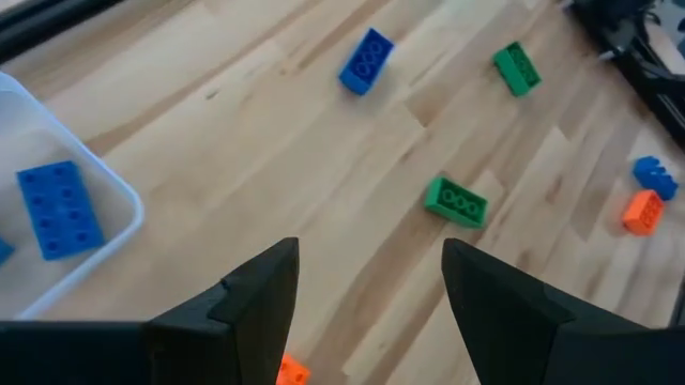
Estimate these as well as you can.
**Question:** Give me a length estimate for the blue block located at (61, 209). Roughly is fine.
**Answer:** Around 7 cm

